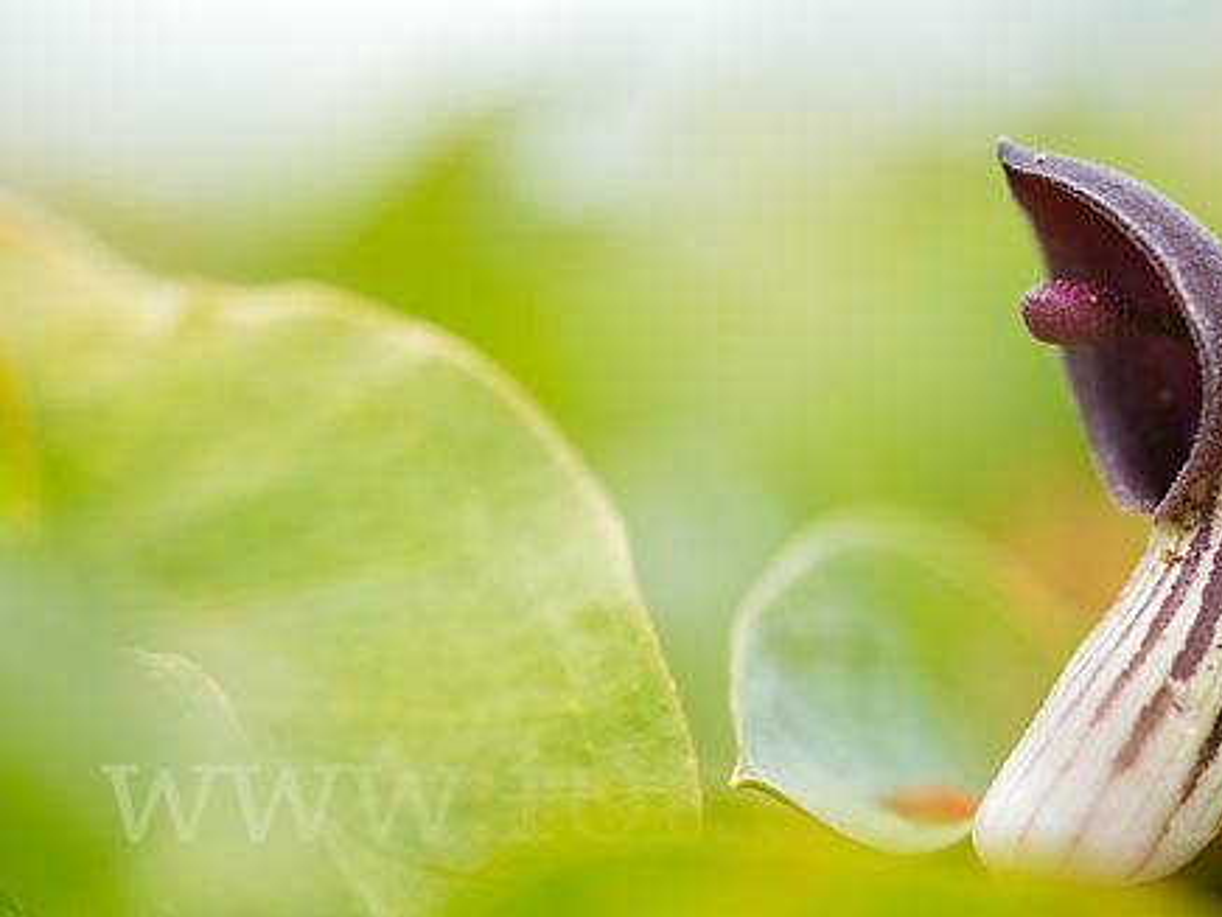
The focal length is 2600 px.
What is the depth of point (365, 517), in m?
0.176
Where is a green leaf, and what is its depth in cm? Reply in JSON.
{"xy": [889, 677], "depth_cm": 19.9}
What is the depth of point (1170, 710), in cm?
15.2
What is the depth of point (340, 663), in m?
0.165
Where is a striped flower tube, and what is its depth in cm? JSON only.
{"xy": [1212, 528], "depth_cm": 15.5}
